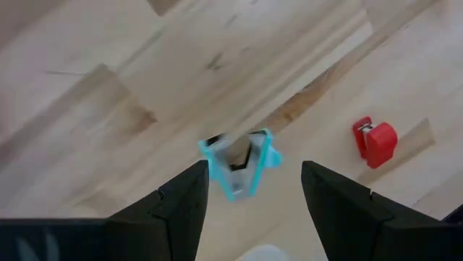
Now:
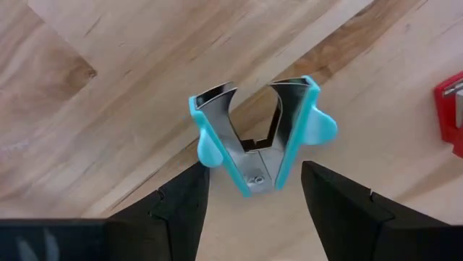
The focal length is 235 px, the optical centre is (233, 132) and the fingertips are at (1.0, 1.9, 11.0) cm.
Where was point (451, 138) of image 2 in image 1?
[365, 156]
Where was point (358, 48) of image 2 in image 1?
[308, 104]
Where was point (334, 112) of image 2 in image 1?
[293, 142]
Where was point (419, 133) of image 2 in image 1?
[346, 153]
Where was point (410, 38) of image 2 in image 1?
[335, 99]
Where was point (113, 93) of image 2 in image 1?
[165, 133]
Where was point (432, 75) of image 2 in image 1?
[350, 119]
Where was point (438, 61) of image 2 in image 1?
[353, 111]
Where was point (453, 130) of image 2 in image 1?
[365, 151]
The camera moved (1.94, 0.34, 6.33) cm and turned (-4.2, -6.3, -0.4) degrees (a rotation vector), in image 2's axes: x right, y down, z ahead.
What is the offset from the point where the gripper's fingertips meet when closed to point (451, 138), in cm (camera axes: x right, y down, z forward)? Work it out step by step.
Match in image 1: (365, 156)
Lens distortion: small
Corrected for the turn = (365, 156) rotated by (4.2, 6.3, 0.4) degrees = (400, 141)
Shift in x = 400 - 451 = -51 px
Pixels from centre = 400 - 233 = 167 px
Depth = (focal length * move right - pixels from centre * move ahead) / shift = (235 * 1.94 - 167 * 6.33) / (-51) = (455.9 - 1057.11) / (-51) = -601.21 / (-51) = 11.8 cm
Right of the camera: about 11.1 cm
Down from the camera: about 0.3 cm
Offset = (right, down, depth) - fingertips = (11.1, 0.3, 11.8) - (1.0, 1.9, 11.0) = (10.1, -1.6, 0.8) cm
Would the fingertips close on that exact spot? no
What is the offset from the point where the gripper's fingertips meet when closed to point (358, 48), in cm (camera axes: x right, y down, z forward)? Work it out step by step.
Match in image 1: (308, 104)
Lens distortion: small
Corrected for the turn = (308, 104) rotated by (4.2, 6.3, 0.4) degrees = (339, 85)
Shift in y = 85 - 48 = 37 px
Pixels from centre = 85 - 132 = -47 px
Depth = (focal length * move down - pixels from centre * move ahead) / shift = (235 * 0.34 - (-47) * 6.33) / 37 = (79.9 - (-297.51)) / 37 = 377.41 / 37 = 10.2 cm
Right of the camera = (x - centre x) * depth / focal length = (358 - 233) * 10.2 / 235 = 5.4 cm
Down from the camera = (y - centre y) * depth / focal length = (48 - 132) * 10.2 / 235 = -3.6 cm
Offset = (right, down, depth) - fingertips = (5.4, -3.6, 10.2) - (1.0, 1.9, 11.0) = (4.4, -5.5, -0.8) cm
Would the fingertips close on that exact spot? no
